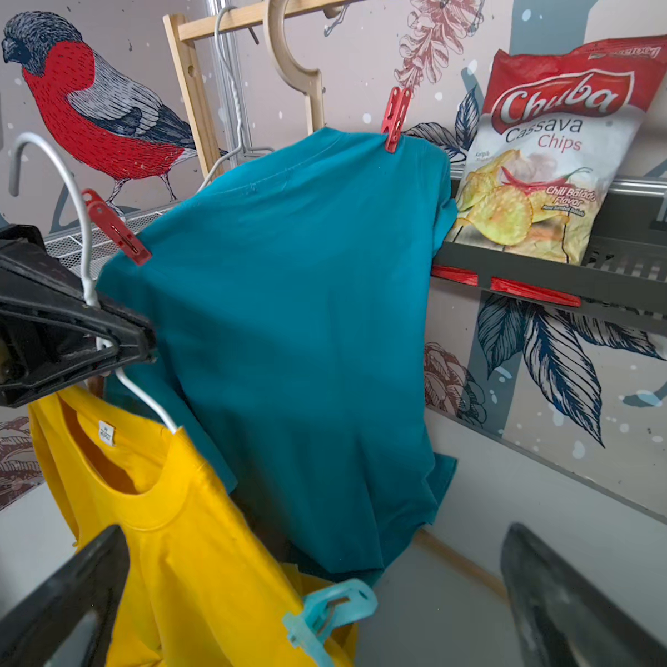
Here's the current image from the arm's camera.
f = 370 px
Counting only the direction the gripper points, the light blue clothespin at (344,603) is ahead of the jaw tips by 34 millimetres.
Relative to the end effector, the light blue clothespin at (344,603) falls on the right.
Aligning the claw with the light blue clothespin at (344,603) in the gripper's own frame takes 14 millimetres right and 85 millimetres down.
